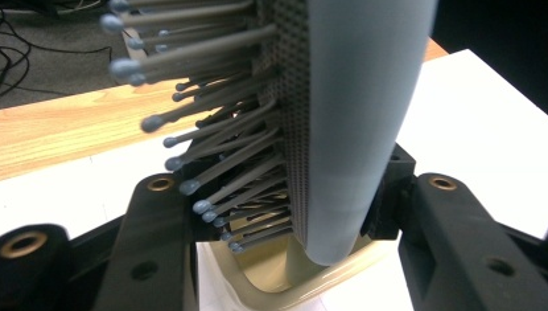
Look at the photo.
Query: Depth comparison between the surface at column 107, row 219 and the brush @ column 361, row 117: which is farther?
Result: The surface at column 107, row 219.
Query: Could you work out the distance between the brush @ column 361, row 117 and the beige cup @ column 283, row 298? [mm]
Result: 75 mm.
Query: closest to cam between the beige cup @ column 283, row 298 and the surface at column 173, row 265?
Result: The surface at column 173, row 265.
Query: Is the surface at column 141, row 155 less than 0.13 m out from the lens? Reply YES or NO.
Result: NO.
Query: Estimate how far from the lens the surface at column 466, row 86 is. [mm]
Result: 389 mm.
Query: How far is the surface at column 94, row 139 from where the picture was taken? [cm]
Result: 27.3 cm.
